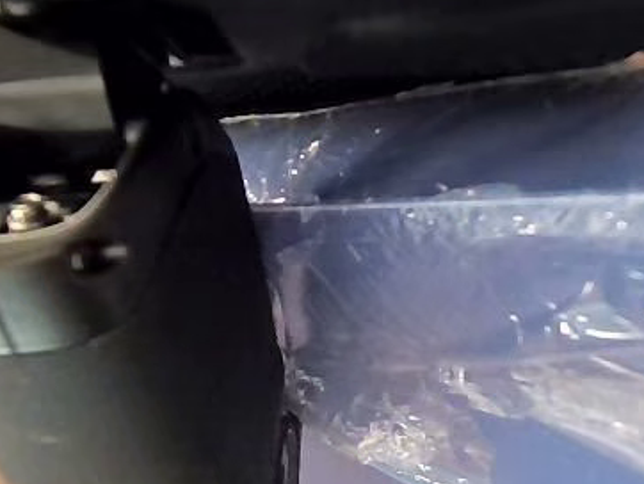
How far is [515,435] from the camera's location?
90mm

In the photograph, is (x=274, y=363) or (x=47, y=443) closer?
(x=47, y=443)

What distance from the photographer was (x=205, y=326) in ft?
0.206

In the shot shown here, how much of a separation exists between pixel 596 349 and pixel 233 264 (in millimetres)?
52

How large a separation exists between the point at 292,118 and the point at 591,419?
69 mm

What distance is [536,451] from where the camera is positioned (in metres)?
0.090

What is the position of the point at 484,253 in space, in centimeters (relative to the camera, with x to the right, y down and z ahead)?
(2.3, 0.2, 7.4)

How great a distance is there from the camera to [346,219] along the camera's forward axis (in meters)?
0.080

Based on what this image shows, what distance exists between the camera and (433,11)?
0.053 m

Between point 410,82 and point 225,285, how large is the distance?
0.036 meters

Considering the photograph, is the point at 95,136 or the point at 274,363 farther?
the point at 274,363

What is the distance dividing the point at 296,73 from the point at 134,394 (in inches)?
1.61

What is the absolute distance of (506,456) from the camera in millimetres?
94

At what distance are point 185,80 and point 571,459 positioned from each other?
0.272ft

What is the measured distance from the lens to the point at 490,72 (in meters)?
0.066

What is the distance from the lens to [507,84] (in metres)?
0.076

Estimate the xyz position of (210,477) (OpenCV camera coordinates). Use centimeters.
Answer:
(-1.4, 3.1, 7.0)

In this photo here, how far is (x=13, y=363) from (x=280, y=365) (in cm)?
3.9

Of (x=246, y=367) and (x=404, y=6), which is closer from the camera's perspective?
(x=404, y=6)

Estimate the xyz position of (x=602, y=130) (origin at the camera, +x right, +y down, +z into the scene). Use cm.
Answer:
(3.6, -1.4, 6.9)

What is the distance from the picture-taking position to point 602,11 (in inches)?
2.07
